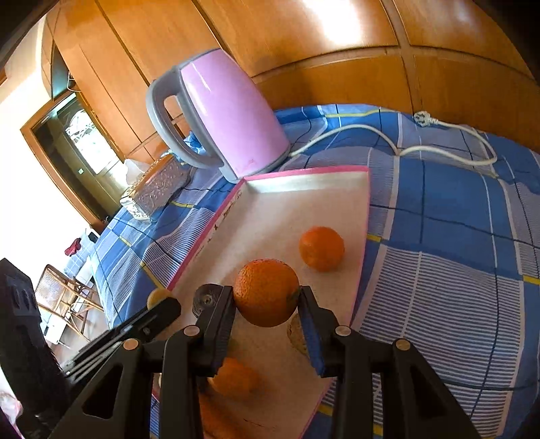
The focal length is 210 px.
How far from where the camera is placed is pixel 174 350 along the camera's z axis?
0.063 m

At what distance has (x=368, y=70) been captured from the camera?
268mm

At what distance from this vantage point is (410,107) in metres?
0.277

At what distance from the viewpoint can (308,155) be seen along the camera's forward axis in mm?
322

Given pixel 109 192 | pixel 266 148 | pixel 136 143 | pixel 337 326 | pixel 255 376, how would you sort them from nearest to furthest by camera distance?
pixel 337 326
pixel 255 376
pixel 266 148
pixel 136 143
pixel 109 192

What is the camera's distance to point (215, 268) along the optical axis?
24.3 cm

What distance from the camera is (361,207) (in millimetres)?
208

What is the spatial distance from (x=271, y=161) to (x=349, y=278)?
24.2 cm

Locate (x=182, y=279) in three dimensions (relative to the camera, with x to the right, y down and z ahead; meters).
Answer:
(-0.097, 0.052, 0.228)

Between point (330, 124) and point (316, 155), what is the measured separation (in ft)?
0.481

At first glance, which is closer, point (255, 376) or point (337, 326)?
point (337, 326)

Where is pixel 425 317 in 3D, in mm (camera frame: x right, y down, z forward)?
(125, 64, 117)

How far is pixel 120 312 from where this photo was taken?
27.6cm

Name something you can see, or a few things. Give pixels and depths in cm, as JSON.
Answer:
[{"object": "orange", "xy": [266, 292], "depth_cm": 10.3}]

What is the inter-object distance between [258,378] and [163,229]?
34.3 centimetres

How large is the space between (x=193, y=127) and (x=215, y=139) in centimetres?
4.4

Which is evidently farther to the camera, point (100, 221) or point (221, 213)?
point (100, 221)

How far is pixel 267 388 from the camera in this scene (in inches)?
5.09
